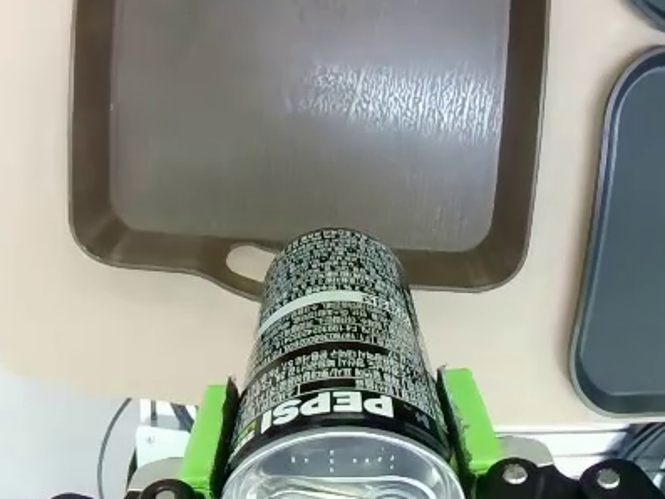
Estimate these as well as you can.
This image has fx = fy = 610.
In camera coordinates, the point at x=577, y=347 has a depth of 39.9 cm.
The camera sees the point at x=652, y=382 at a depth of 41.2 cm.
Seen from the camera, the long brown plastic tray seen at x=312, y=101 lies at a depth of 36.3 cm.
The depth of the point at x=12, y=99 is 36.7 cm.
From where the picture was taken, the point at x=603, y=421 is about 41.7 cm away.
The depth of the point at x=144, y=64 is 35.9 cm.
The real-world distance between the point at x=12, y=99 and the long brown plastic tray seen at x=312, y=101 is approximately 20.7 cm.
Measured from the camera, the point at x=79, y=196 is 36.1 cm away.
